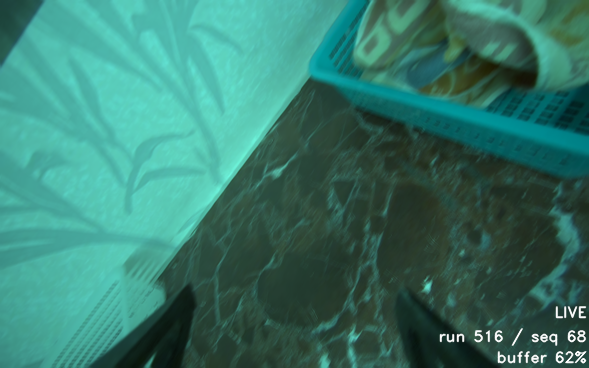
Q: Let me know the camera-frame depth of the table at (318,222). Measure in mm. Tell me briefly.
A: 334 mm from the camera.
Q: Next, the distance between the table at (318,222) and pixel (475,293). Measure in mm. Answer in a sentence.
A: I get 197 mm.
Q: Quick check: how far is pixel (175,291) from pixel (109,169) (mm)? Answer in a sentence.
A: That's roughly 272 mm.
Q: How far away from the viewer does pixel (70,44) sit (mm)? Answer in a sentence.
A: It's 285 mm away.
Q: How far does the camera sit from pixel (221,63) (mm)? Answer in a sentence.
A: It's 402 mm away.
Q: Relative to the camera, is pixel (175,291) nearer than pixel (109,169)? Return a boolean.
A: false
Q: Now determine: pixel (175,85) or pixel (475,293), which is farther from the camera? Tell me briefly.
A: Probably pixel (175,85).
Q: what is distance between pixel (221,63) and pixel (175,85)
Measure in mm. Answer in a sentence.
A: They're about 94 mm apart.
